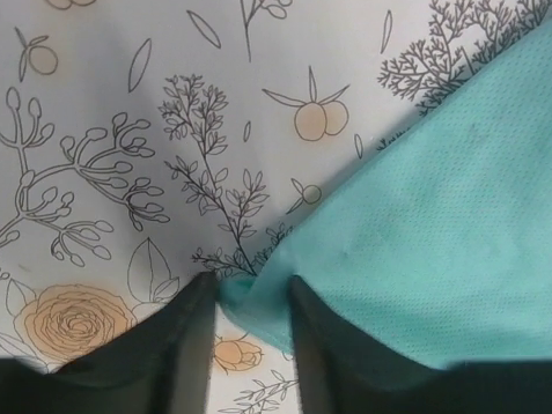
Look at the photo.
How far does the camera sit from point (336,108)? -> 12.6 centimetres
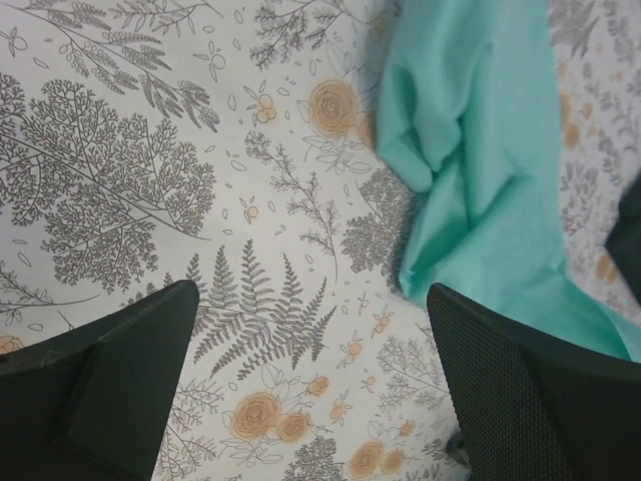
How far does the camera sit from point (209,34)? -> 22.6 centimetres
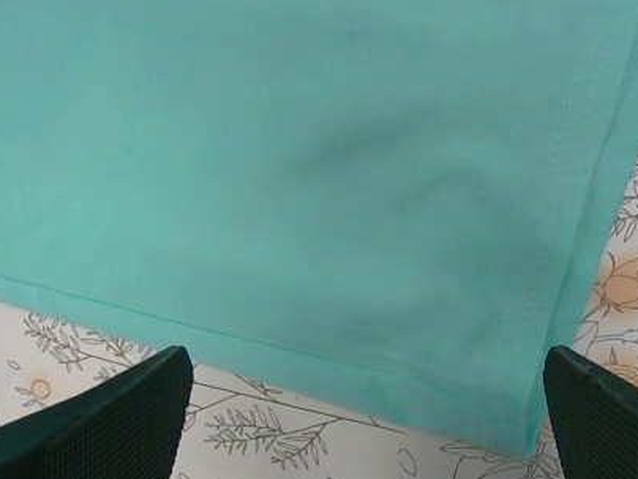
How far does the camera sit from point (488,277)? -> 20.5 centimetres
